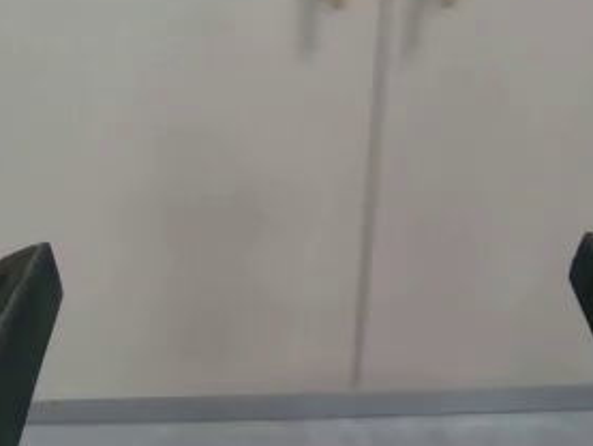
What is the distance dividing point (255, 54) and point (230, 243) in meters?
0.17

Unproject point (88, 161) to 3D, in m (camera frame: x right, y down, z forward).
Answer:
(-0.171, -0.050, 0.573)

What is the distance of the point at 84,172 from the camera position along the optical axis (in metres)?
0.58

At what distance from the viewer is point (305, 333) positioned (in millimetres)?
695

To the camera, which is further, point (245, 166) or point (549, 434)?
point (549, 434)

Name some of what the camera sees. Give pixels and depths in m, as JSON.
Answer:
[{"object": "cabinet doors", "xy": [375, 114], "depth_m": 0.567}]

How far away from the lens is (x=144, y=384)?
28.42 inches

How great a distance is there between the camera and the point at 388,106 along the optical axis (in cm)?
56.3

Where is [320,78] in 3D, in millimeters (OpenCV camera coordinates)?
(17, -109, 546)

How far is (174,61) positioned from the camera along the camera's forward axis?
0.53 metres

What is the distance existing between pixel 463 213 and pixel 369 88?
0.15 meters

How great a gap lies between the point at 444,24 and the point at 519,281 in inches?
10.60

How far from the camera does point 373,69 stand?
1.791 feet

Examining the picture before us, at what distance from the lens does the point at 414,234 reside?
634 millimetres

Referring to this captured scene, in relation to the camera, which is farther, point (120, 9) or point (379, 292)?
point (379, 292)

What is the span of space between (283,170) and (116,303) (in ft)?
0.70

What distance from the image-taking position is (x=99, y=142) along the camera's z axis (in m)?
0.56
